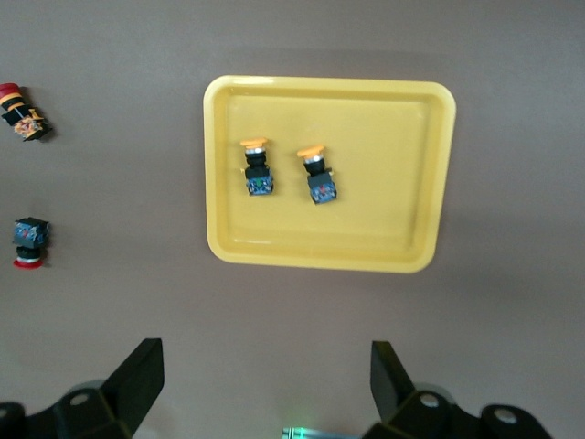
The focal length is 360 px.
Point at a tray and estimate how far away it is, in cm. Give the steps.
Pixel: (392, 183)
Edge pixels: (205, 170), (445, 178)
Size in the image = sqrt((445 - 205)^2 + (178 - 170)^2) = 240 px
Physical size ≈ 33.1 cm
Distance = focal length * physical size / size in the image = 360 * 33.1 / 240 = 49.6 cm
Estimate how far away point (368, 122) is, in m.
0.493
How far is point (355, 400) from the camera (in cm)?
62.0
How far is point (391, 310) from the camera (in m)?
0.568
